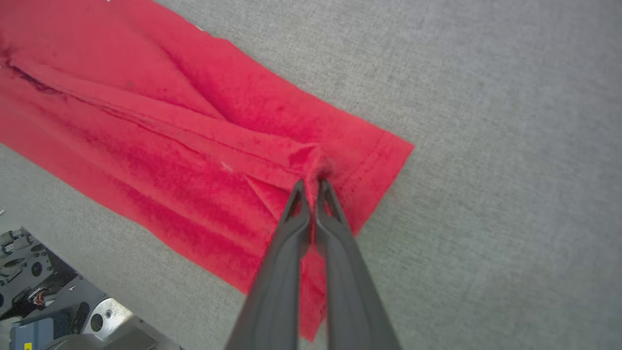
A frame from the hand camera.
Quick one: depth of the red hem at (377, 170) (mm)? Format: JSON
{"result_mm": 132}
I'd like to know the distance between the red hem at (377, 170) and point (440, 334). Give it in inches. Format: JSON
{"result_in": 3.8}
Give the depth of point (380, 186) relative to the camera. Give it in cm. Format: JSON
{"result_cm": 13.1}
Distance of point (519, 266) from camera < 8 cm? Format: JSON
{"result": false}
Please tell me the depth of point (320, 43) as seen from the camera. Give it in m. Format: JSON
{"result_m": 0.149}
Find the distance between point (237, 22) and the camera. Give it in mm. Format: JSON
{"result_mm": 159}
